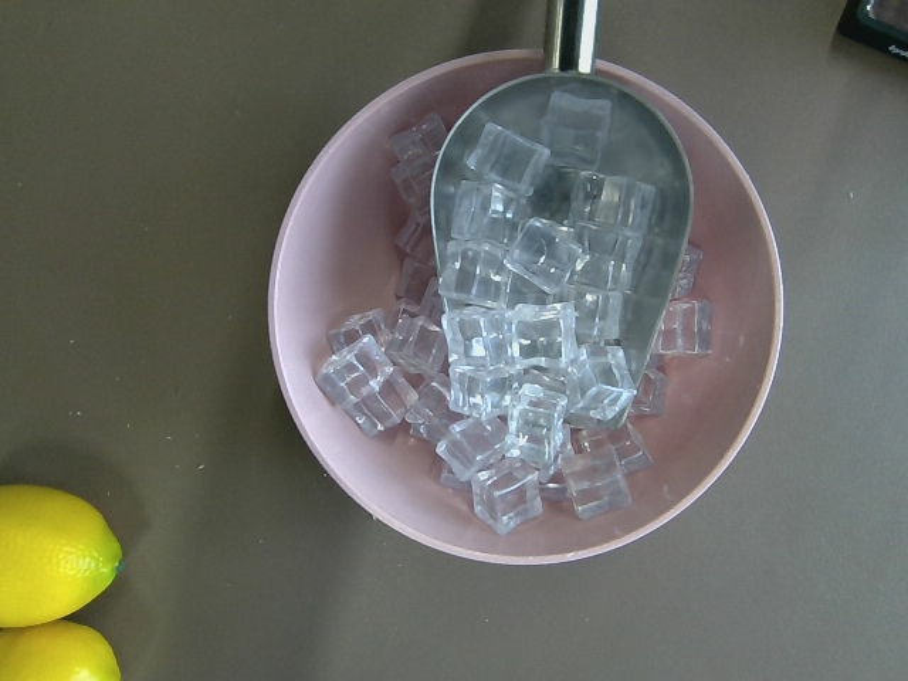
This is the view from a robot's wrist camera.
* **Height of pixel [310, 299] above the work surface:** 0.069 meters
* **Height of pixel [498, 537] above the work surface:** 0.082 meters
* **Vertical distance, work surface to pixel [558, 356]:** 0.093 meters
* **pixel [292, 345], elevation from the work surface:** 0.085 meters
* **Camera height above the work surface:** 0.354 meters
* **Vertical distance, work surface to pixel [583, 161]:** 0.087 meters
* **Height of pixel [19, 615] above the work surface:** 0.051 meters
